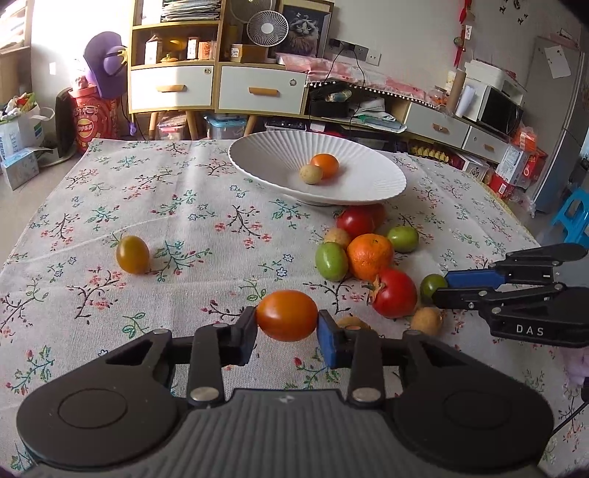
- From this vantage point, how far off is the green tomato at [433, 287] (millimeters)? A rough figure will do. Answer in JSON.
- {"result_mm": 205}
- distance the point at [148, 103] and the green tomato at [433, 287]
Use millimeters. A rough figure will do. Answer in JSON.
- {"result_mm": 1199}
- what depth is the lone yellow-orange tomato at [133, 254] at
Use millimeters. A rough figure will do. Answer in JSON.
- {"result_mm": 188}
- Give the depth of the orange cherry tomato at [286, 314] relative to the camera. Use millimeters. A rough figure will do. Answer in JSON.
- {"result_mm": 139}
- How far does the orange cherry tomato at [286, 314] sit from the lone yellow-orange tomato at [133, 254] (millimeters)? A rough figure will do. Answer in JSON.
- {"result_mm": 131}
- How far is the point at [425, 95] from where the picture was taken (millimeters)? A rough figure will do. Answer in JSON.
- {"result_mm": 1123}
- Tell me if the point at [66, 170] is farther away than the point at [481, 345]. Answer in JSON.
- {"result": true}
